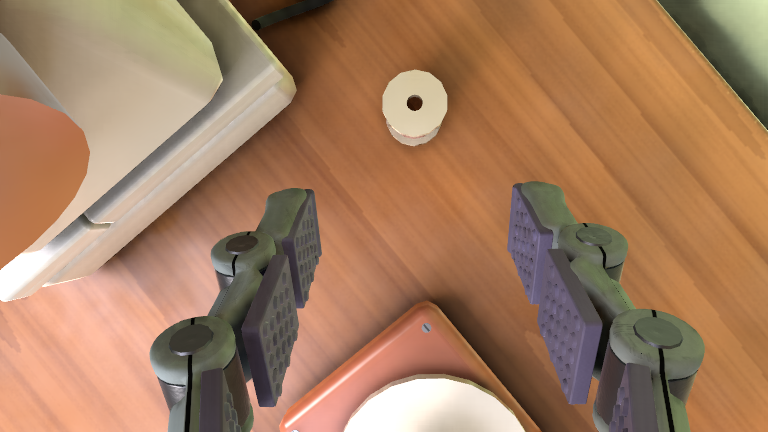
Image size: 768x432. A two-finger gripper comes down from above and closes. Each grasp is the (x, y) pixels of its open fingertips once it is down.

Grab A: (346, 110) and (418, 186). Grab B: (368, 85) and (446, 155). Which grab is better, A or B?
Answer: B

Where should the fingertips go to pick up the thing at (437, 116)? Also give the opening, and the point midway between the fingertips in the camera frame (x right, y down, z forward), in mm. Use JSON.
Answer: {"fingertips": [[365, 112], [462, 115]], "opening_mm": 53, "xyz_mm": [16, -55, 280]}

